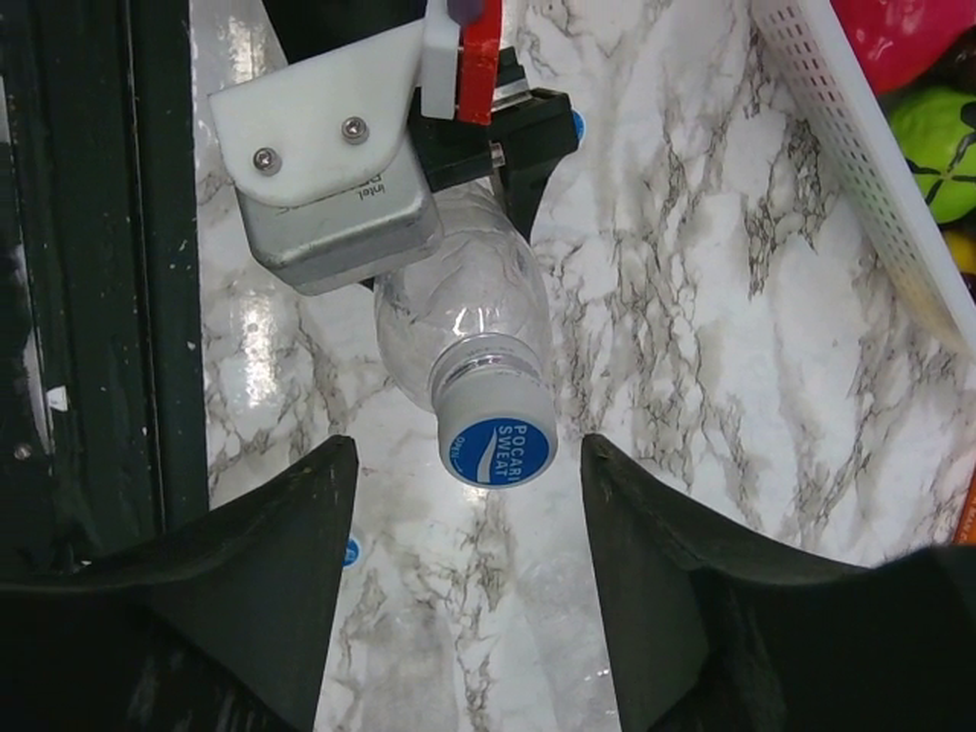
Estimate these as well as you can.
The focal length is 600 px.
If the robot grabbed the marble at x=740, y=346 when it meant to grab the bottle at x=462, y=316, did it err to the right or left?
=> right
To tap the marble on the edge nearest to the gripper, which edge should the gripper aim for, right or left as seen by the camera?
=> left
